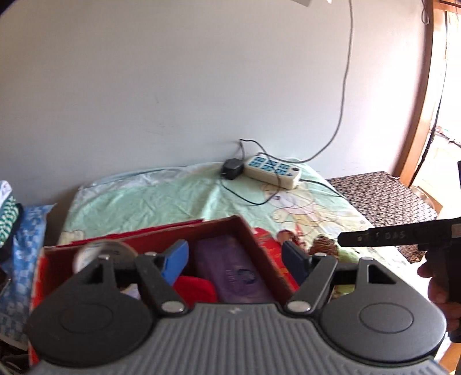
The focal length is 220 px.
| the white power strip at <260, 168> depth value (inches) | 24.4 |
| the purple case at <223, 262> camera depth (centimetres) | 25.7 |
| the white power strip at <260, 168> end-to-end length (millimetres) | 166 |
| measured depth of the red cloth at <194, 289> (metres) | 0.208 |
